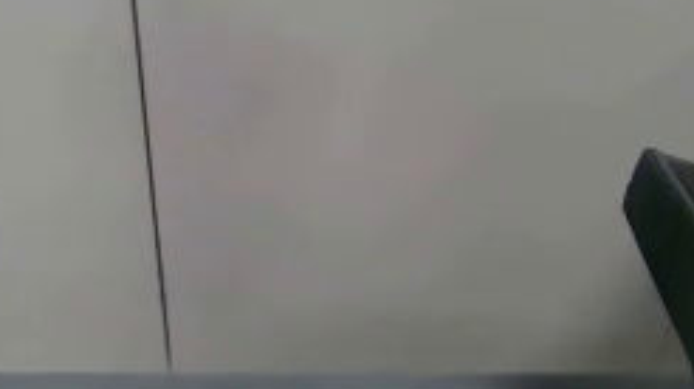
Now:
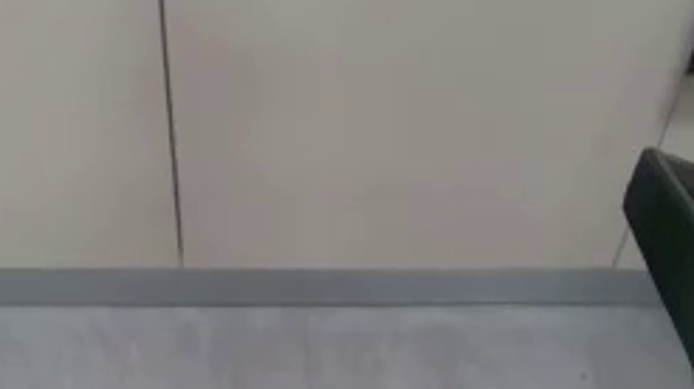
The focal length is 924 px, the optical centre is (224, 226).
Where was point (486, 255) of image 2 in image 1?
[510, 360]
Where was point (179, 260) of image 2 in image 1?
[167, 365]
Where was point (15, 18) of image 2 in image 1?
out of view
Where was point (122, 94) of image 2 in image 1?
[100, 197]
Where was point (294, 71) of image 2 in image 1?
[297, 174]
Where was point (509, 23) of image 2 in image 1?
[543, 123]
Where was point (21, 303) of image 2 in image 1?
out of view
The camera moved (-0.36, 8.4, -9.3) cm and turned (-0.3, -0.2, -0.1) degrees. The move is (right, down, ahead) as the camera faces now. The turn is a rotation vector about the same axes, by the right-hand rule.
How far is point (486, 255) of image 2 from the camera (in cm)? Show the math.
Same point in image 1: (510, 360)
Lens distortion: small
Corrected for the turn = (510, 360) rotated by (0.3, 0.2, 0.1) degrees = (513, 356)
Disparity in y = 356 − 255 = 101 px
Pixels from centre = 356 − 226 = 130 px
Depth = (focal length × move down − pixels from centre × move ahead) / disparity = (924 × 8.4 − 130 × (-9.3)) / 101 = (7761.6 − (-1209)) / 101 = 8970.6 / 101 = 88.8 cm
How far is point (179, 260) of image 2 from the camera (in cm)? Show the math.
Same point in image 1: (167, 365)
Lens distortion: small
Corrected for the turn = (167, 365) rotated by (0.3, 0.2, 0.1) degrees = (170, 360)
Disparity in y = 360 − 260 = 100 px
Pixels from centre = 360 − 226 = 134 px
Depth = (focal length × move down − pixels from centre × move ahead) / disparity = (924 × 8.4 − 134 × (-9.3)) / 100 = (7761.6 − (-1246.2)) / 100 = 9007.8 / 100 = 90.1 cm
